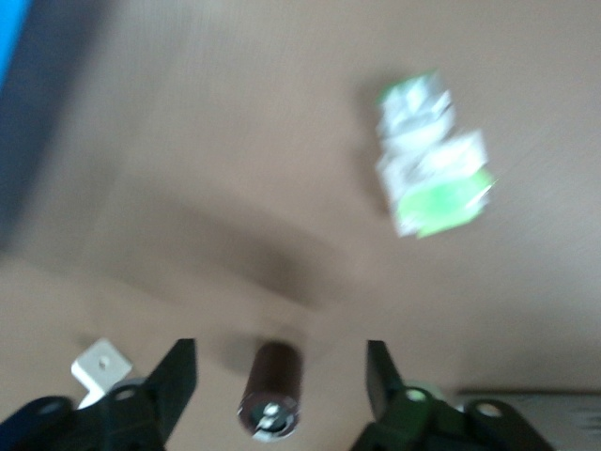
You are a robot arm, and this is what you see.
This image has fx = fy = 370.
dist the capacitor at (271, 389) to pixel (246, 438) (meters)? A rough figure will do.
0.08 m
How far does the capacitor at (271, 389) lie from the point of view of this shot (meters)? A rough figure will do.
0.18 m
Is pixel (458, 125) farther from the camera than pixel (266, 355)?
no
